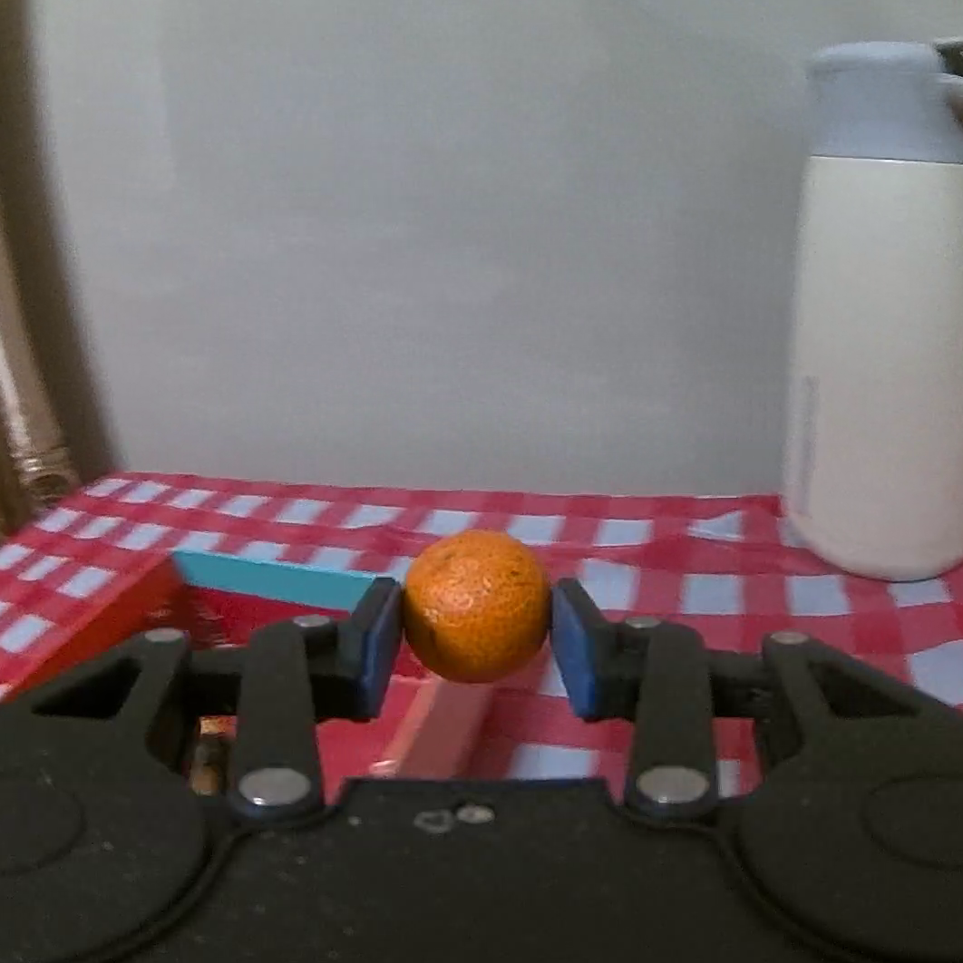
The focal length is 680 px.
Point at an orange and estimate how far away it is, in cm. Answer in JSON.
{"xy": [475, 593], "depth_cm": 11.9}
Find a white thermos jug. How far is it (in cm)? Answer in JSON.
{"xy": [934, 241], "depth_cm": 24.1}
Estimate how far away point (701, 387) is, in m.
0.44
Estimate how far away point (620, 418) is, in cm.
46.9
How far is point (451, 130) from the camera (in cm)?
42.8
